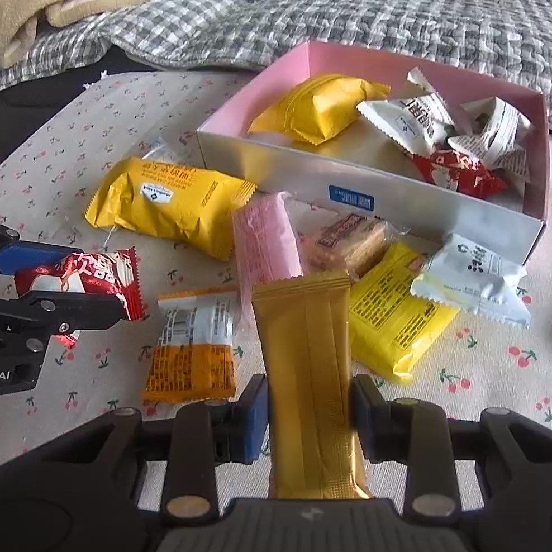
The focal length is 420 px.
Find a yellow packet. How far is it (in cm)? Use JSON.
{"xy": [150, 197], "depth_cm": 25.7}
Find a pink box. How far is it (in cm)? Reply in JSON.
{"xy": [333, 177], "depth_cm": 26.4}
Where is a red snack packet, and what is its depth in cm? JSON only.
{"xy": [104, 273], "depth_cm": 18.5}
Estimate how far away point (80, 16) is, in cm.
54.9
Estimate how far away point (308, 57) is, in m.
0.396
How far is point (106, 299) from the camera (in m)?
0.177
